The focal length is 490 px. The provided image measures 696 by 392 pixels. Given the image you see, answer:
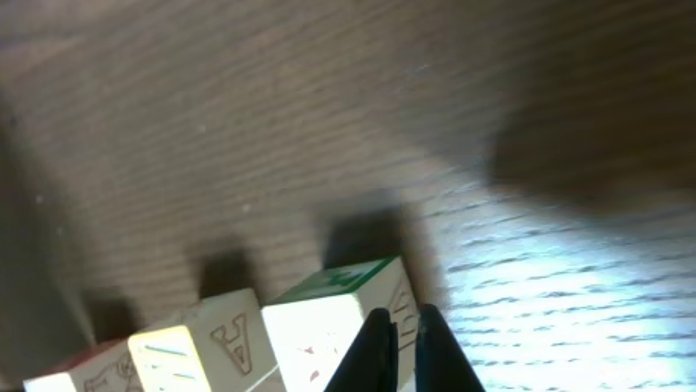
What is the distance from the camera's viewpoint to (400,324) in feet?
0.439

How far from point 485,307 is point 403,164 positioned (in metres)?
0.045

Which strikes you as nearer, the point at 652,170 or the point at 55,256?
the point at 652,170

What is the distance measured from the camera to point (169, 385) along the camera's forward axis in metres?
0.158

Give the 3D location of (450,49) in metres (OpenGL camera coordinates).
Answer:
(0.026, 0.038, -0.123)

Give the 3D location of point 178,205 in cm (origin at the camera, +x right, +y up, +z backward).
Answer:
(-6.0, -0.3, -18.5)

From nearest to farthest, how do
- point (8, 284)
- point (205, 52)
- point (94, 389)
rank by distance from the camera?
point (205, 52)
point (94, 389)
point (8, 284)

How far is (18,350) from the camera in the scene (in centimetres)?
26.2

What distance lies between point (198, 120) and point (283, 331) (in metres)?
0.080

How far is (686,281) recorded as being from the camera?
0.107 metres

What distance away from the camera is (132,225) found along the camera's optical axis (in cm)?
19.9

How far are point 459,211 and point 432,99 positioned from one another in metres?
0.031

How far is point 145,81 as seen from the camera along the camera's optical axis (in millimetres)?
180

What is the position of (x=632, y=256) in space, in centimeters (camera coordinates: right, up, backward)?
(6.8, -1.4, -11.1)

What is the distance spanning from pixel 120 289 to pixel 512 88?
0.572 feet

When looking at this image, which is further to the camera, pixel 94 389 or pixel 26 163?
pixel 26 163

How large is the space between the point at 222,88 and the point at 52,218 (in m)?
0.115

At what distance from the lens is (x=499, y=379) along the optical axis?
136mm

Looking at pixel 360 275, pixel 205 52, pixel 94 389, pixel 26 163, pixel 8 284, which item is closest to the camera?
pixel 360 275

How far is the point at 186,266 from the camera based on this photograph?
0.189 meters

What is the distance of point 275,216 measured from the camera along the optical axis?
16.3cm

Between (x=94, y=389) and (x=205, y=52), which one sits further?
(x=94, y=389)

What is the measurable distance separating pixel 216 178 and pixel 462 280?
90 mm
